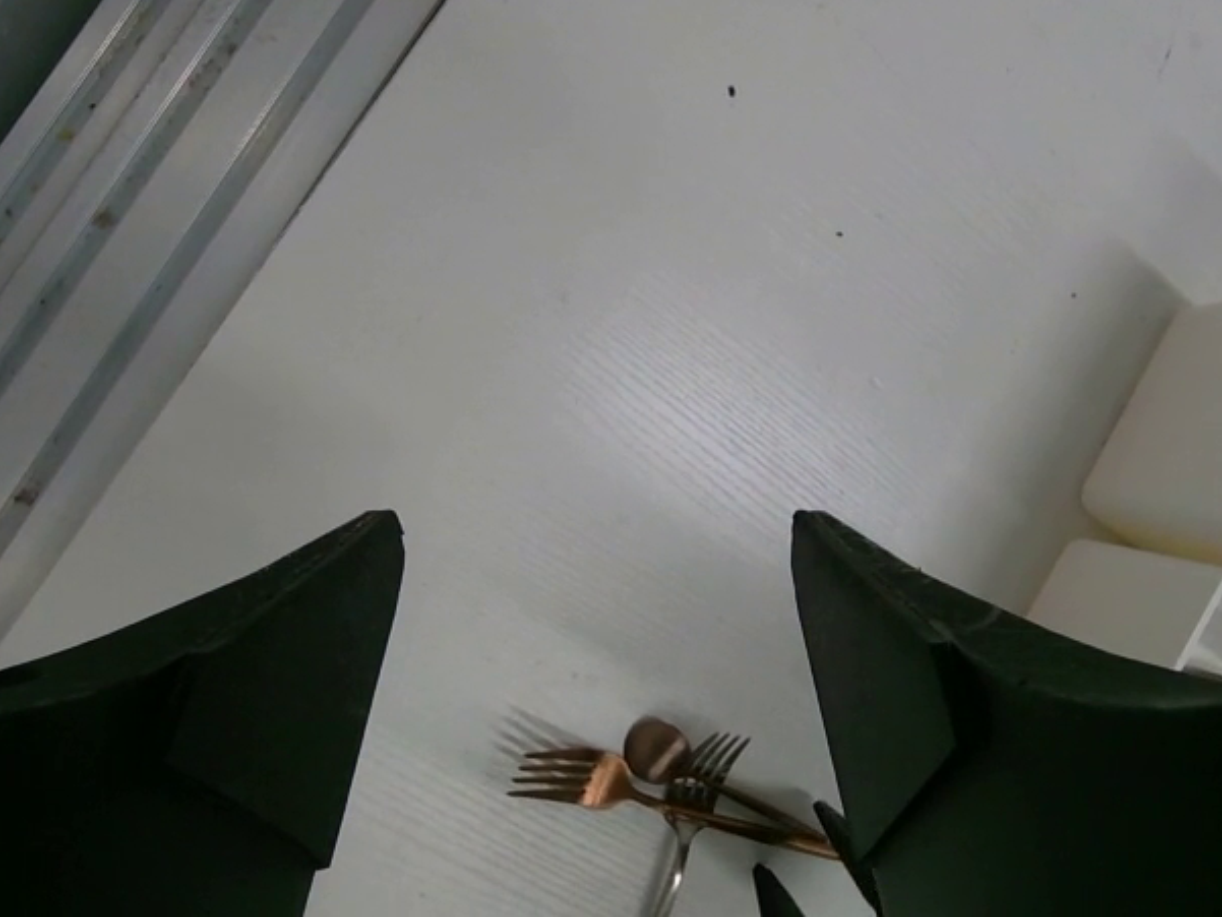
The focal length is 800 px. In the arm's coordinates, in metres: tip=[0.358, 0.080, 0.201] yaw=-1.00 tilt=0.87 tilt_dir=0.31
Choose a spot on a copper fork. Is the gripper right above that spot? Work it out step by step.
Copper fork: at (572, 775)
Spot straight below the gripper: (479, 456)
Gap right in the picture ≈ 0.039 m
Gap up in the picture ≈ -0.145 m
Picture right, in the arm's axes = (cos(yaw), sin(yaw)) = (cos(-1.00), sin(-1.00)) = (0.540, -0.841)
Picture up, in the arm's axes = (-sin(yaw), cos(yaw)) = (0.841, 0.540)
Move = gap right × picture right + gap up × picture up = 0.039 × (0.540, -0.841) + (-0.145) × (0.841, 0.540) = (-0.101, -0.111) m
Target = tip + move = (0.358, 0.080) + (-0.101, -0.111) = (0.257, -0.031) m
Length of the move = √((-0.101)² + (-0.111)²) = 0.150 m
Lined up (within 0.02 m)? 0.150 ≥ 0.02, so no
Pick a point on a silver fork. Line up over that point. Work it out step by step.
Silver fork: at (712, 759)
Spot straight below the gripper: (479, 456)
Gap right in the picture ≈ 0.107 m
Gap up in the picture ≈ -0.147 m
Picture right, in the arm's axes = (cos(yaw), sin(yaw)) = (cos(-1.00), sin(-1.00)) = (0.540, -0.841)
Picture up, in the arm's axes = (-sin(yaw), cos(yaw)) = (0.841, 0.540)
Move = gap right × picture right + gap up × picture up = 0.107 × (0.540, -0.841) + (-0.147) × (0.841, 0.540) = (-0.066, -0.169) m
Target = tip + move = (0.358, 0.080) + (-0.066, -0.169) = (0.292, -0.089) m
Length of the move = √((-0.066)² + (-0.169)²) = 0.181 m
Lined up before the move (within 0.02 m)? 0.181 ≥ 0.02, so no
